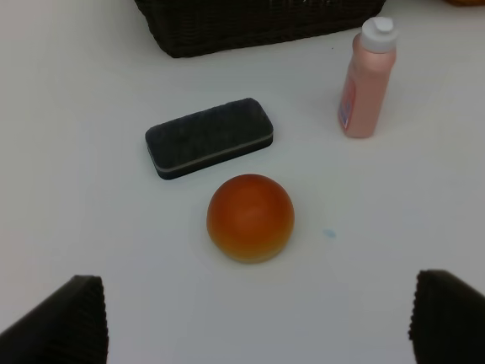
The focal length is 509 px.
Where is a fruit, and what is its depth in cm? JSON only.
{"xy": [250, 216], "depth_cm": 37.7}
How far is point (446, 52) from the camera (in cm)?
56.4
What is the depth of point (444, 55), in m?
0.561
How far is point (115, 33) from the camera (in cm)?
56.7
